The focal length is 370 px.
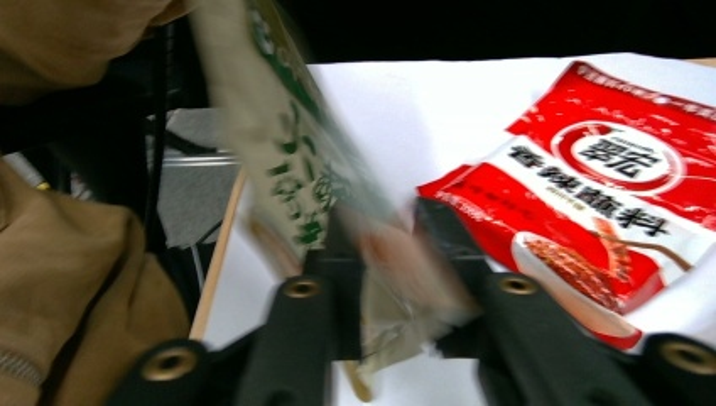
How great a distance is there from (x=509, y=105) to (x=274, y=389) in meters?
0.35

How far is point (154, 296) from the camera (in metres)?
0.28

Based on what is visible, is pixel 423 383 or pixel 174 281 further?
pixel 174 281

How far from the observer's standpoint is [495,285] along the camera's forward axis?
0.07 metres

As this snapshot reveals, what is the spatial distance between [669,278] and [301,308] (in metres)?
0.24

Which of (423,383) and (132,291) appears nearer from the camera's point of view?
(423,383)

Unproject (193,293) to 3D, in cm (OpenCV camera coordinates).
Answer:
(-14.1, 7.7, 31.5)

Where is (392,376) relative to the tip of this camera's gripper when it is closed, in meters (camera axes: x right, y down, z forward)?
(0.009, 0.078, 0.072)

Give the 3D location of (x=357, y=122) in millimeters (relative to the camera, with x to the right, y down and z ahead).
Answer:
(0, -74, 332)

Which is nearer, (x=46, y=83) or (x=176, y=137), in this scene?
(x=46, y=83)

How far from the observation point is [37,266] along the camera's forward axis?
0.606 feet

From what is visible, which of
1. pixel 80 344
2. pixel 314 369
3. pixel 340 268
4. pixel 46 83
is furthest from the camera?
pixel 46 83

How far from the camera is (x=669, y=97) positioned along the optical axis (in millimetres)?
287

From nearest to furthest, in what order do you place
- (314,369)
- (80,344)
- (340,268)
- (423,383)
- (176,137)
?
1. (314,369)
2. (340,268)
3. (423,383)
4. (80,344)
5. (176,137)

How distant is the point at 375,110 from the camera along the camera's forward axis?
34.2cm

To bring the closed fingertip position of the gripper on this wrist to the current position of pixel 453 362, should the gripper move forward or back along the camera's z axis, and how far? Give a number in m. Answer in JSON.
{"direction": "forward", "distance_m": 0.075}

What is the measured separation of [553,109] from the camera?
0.32 metres

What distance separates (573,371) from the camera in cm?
5.1

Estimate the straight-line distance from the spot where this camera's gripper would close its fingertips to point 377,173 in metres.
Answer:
0.18

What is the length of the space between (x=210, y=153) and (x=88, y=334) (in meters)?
1.22

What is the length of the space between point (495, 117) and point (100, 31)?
1.008 feet

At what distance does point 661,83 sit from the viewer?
0.36 m

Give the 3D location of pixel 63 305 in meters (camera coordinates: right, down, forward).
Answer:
(-0.147, 0.050, 0.182)

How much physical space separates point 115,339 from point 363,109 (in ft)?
0.85

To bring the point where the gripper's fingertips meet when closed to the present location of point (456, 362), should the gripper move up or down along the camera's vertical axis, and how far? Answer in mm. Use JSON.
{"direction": "down", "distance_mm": 73}

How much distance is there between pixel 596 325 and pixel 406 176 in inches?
6.02

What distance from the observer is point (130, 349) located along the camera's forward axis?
22.0cm
